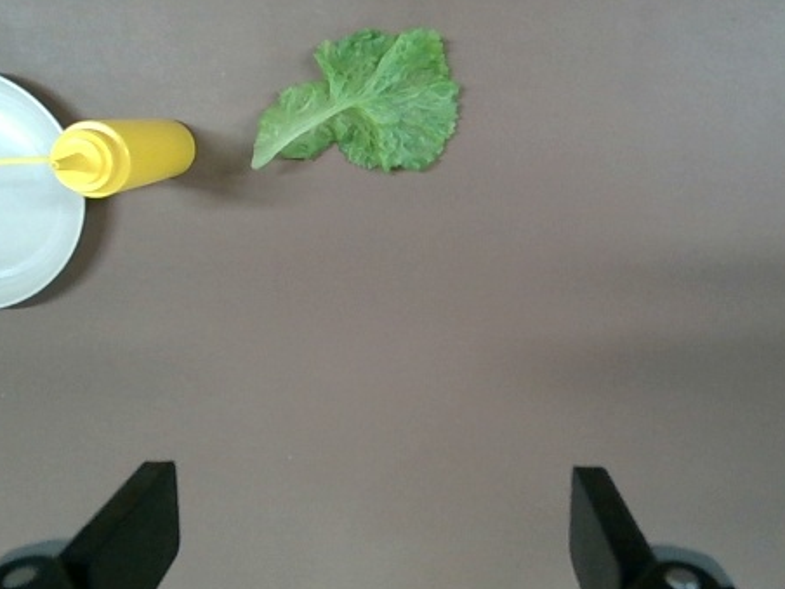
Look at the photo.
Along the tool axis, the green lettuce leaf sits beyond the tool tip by 37.7 cm.
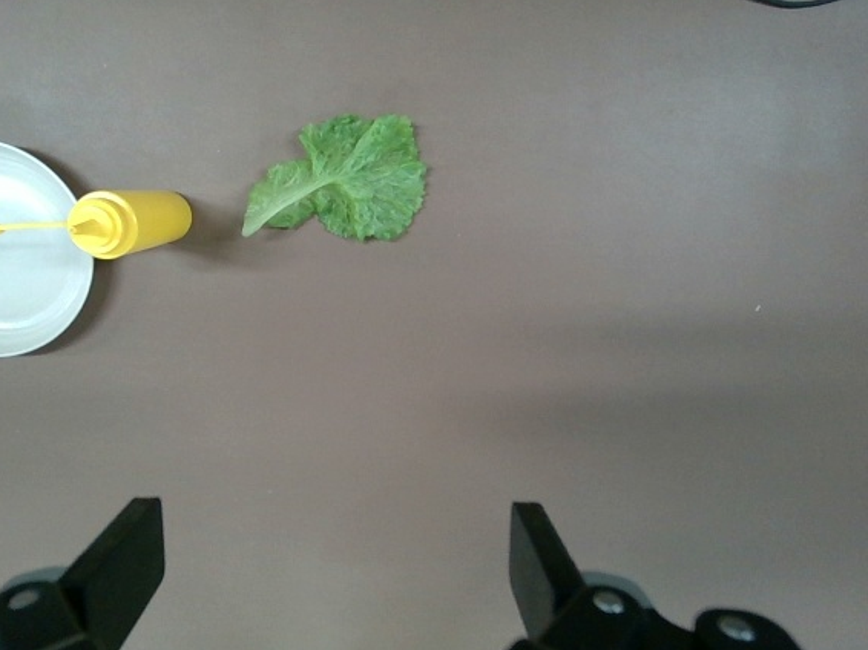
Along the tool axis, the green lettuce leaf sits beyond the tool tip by 37.7 cm.
